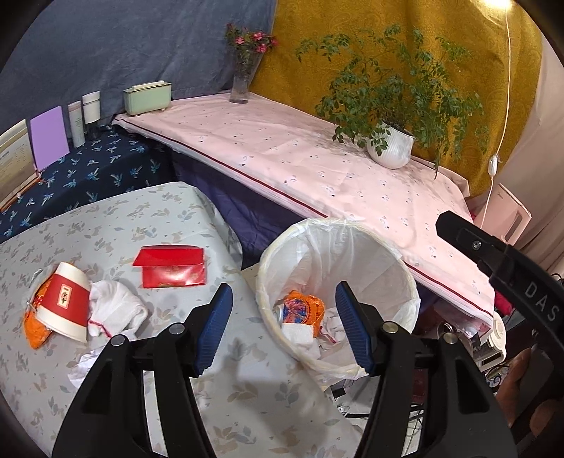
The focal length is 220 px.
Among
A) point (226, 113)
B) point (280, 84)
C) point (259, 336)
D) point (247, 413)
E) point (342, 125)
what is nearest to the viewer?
point (247, 413)

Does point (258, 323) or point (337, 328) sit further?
point (337, 328)

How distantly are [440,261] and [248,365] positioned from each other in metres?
0.388

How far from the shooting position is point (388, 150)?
59.6 centimetres

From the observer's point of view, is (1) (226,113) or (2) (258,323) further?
(1) (226,113)

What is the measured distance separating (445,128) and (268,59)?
89.2cm

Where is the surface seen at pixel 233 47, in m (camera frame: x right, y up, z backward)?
(-0.261, 0.953, -0.823)

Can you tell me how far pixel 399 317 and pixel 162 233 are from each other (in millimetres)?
388

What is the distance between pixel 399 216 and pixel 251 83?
1071 mm

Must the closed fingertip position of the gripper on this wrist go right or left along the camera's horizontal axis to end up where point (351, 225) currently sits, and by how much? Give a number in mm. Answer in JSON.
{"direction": "right", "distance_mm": 121}

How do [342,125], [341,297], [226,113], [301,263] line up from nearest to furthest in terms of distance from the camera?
[341,297]
[301,263]
[342,125]
[226,113]

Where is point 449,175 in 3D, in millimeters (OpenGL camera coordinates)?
(725, 230, -714)

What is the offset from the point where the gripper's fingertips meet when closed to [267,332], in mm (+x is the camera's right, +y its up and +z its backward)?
(-18, -87, -104)

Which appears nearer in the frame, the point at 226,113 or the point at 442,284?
the point at 442,284

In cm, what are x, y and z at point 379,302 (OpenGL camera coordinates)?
(18.3, -13.9, -36.5)

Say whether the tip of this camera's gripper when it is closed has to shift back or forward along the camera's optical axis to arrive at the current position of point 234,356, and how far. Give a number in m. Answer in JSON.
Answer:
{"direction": "forward", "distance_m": 0.075}

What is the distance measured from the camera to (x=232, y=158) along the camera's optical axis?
44.9 centimetres

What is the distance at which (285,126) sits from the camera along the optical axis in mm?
712

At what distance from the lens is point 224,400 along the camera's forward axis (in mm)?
167

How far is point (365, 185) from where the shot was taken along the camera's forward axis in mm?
505

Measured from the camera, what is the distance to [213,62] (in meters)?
0.832

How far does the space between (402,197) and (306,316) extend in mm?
387

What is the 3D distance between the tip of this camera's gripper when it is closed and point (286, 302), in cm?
35.4

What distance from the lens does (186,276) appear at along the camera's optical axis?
258mm

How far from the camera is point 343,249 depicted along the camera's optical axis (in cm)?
40.3

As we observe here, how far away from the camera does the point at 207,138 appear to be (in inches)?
19.36

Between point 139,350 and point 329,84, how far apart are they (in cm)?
107.2
